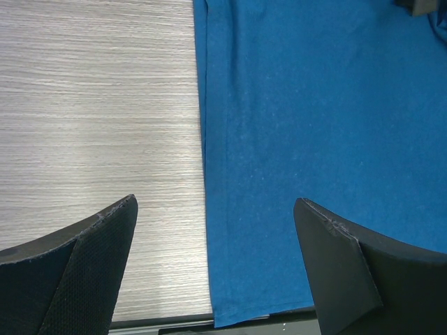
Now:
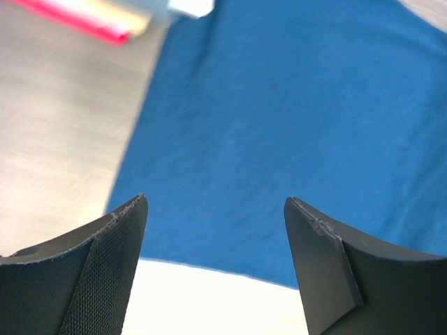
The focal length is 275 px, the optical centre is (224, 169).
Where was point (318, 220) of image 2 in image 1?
on the gripper
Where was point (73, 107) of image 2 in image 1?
[80, 18]
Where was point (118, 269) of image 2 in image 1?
on the gripper
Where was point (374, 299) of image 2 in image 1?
on the gripper
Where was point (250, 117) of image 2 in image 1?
out of view
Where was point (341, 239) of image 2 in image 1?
on the gripper
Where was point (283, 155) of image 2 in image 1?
[300, 19]
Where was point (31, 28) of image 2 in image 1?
out of view
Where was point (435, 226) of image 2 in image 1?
out of view
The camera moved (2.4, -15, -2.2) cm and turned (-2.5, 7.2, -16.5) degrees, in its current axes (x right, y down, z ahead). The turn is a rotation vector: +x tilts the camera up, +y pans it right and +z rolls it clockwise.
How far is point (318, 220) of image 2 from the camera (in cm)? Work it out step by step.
Match in image 1: it moves with the camera, so can't triangulate
Depth ≈ 10.7 cm
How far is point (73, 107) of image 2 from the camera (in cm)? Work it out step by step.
Match in image 1: (80, 18)
Lens distortion: small
Without the rotation = (80, 18) rotated by (2.5, -7.2, 16.5) degrees = (85, -53)
Shift in y = -53 − 107 = -160 px
Pixels from centre = -53 − 169 = -222 px
Depth = (focal length × move down − pixels from centre × move ahead) ÷ shift = (275 × (-15) − (-222) × (-2.2)) ÷ (-160) = (-4125 − 488.4) ÷ (-160) = -4613.4 ÷ (-160) = 28.8 cm
